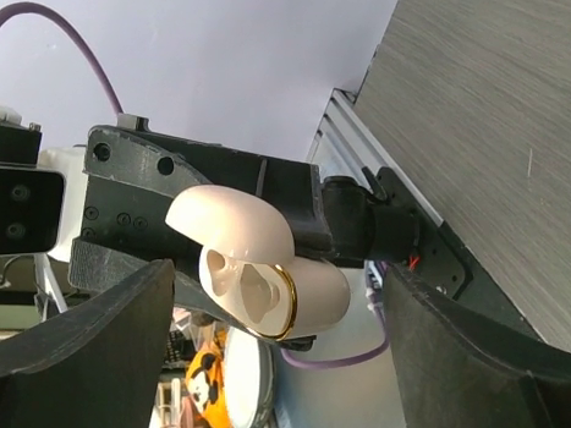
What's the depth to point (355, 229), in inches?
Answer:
Depth: 18.1 in.
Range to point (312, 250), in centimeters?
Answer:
I'd say 14.5 cm.
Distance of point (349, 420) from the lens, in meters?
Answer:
0.612 m, roughly.
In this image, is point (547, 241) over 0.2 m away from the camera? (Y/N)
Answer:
Y
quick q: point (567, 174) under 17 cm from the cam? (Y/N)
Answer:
N
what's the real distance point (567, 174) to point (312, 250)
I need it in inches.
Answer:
roughly 12.1 in
